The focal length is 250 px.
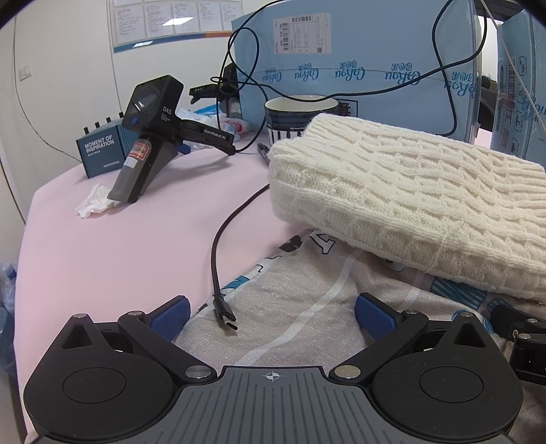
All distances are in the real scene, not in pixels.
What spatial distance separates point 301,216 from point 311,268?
0.040m

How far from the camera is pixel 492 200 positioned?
0.152 metres

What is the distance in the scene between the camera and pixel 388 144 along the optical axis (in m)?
0.210

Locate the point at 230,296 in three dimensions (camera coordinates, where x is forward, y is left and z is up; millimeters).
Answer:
(157, 28, -39)

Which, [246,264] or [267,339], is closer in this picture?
[267,339]

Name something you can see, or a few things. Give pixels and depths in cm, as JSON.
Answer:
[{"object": "smooth pink table", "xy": [102, 260], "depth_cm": 23.7}]

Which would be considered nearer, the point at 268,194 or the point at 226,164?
the point at 268,194

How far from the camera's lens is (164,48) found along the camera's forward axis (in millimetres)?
1967

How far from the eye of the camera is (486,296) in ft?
0.445

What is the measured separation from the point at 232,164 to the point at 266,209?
174 millimetres

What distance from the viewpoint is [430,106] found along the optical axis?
0.281m

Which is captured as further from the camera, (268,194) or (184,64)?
(184,64)

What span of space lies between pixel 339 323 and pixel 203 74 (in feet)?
10.116

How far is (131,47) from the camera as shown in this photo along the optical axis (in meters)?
1.722

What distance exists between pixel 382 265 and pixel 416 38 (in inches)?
12.67

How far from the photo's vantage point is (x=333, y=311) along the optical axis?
0.148 metres

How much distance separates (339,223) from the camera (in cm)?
17.1

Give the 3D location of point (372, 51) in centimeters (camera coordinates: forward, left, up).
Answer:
(30.0, -15.1, 28.4)
